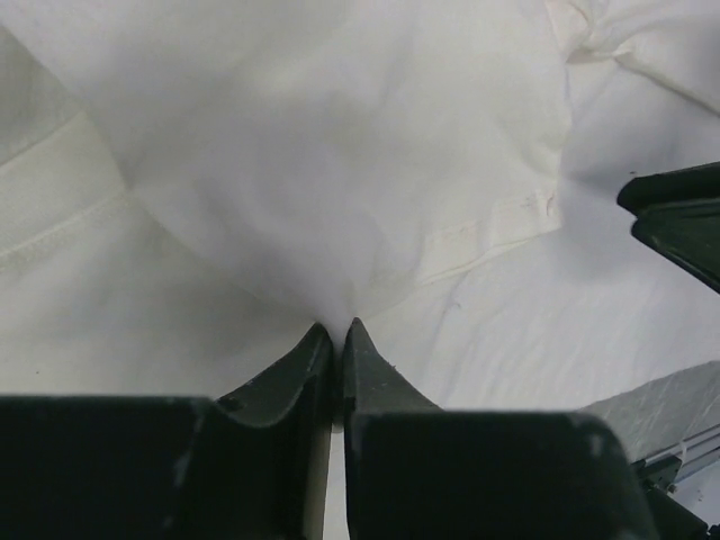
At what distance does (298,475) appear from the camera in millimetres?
60

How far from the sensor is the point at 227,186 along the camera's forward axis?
0.469 feet

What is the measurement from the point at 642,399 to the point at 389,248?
37.0 centimetres

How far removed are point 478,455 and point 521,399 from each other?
29.4 cm

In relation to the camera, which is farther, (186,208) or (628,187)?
(628,187)

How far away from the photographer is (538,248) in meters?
0.246

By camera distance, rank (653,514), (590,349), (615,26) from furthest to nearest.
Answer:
(653,514) > (590,349) > (615,26)

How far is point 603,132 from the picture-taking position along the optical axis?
240 mm

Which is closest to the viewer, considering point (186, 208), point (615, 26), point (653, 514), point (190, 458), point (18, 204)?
point (190, 458)

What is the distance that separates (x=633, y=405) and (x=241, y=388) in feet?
1.439

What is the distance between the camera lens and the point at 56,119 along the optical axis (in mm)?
116

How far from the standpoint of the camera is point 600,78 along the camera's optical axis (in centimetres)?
22.3

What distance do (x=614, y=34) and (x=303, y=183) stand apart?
0.163m

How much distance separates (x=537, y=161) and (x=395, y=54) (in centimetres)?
9.1

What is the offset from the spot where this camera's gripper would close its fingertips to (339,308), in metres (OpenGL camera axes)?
(-0.002, 0.003, -0.033)

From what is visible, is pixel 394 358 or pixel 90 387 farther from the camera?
pixel 394 358

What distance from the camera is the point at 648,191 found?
0.643 ft

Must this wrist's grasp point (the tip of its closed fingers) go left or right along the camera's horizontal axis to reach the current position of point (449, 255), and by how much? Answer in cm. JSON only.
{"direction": "right", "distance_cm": 4.8}

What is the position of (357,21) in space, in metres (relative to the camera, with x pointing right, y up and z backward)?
(0.000, 0.083, -0.145)

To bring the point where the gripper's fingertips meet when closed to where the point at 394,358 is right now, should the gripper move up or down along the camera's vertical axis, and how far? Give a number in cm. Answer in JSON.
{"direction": "down", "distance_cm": 2.5}

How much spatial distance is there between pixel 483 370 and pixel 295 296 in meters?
0.143

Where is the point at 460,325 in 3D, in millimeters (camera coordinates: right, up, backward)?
(55, -28, -235)

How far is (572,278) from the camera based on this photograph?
0.275 m

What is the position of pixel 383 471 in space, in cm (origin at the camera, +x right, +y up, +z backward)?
(0.2, -1.4, -3.1)

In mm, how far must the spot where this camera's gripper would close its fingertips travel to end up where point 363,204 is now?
51

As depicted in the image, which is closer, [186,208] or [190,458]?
[190,458]

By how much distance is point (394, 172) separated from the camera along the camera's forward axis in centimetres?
17.5
